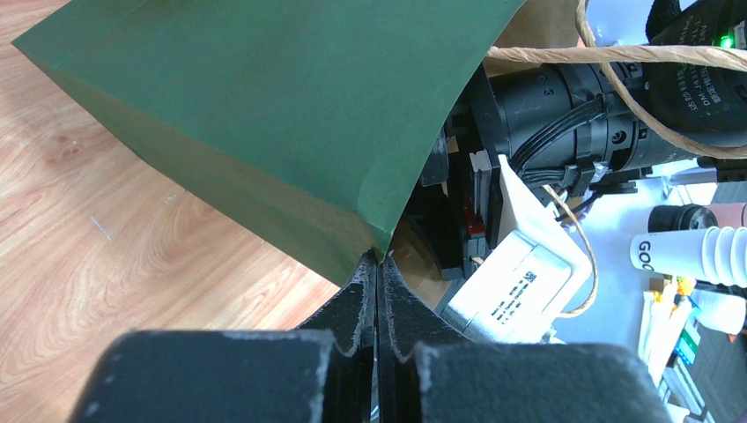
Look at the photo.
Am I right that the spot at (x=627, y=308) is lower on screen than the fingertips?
yes
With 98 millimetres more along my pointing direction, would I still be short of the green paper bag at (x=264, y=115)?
no
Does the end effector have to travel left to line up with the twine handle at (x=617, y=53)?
no
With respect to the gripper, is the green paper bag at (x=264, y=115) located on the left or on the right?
left
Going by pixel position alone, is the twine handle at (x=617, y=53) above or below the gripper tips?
above
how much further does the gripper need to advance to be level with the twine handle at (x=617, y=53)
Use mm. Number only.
61
